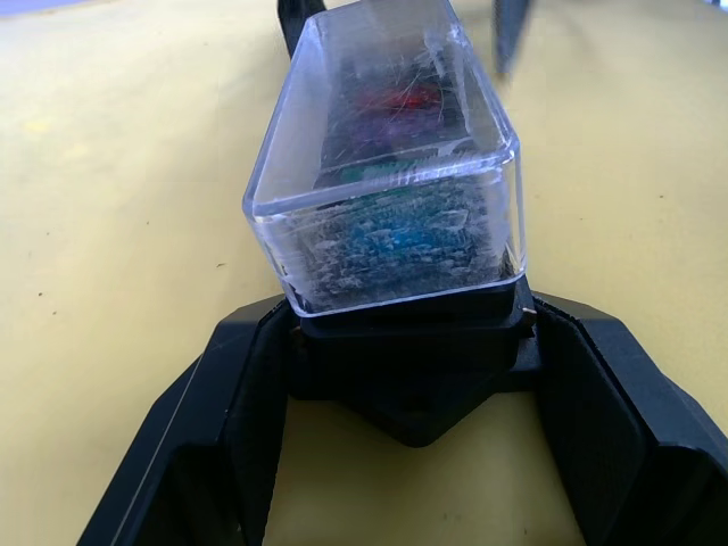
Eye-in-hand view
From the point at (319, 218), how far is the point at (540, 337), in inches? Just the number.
1.8

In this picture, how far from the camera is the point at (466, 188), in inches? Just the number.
2.4

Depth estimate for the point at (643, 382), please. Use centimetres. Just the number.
6.0

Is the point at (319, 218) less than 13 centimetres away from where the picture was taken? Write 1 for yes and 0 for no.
1

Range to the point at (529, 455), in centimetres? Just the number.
8.2

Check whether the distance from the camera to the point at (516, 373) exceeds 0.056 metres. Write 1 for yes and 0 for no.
1

